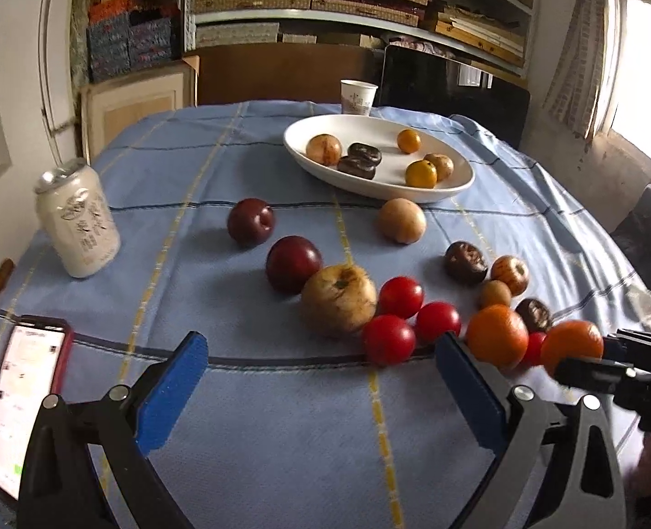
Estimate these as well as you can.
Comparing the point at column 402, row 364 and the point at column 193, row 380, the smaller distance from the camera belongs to the point at column 193, row 380.
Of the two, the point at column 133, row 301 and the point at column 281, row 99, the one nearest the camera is the point at column 133, row 301.
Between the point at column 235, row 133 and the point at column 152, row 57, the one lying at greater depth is the point at column 152, row 57.
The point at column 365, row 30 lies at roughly 1.036 m from the camera.
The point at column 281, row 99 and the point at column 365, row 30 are 0.583 m apart.
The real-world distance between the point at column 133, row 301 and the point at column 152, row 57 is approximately 1.457 m.
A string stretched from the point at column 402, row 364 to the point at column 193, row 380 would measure 0.126 m.
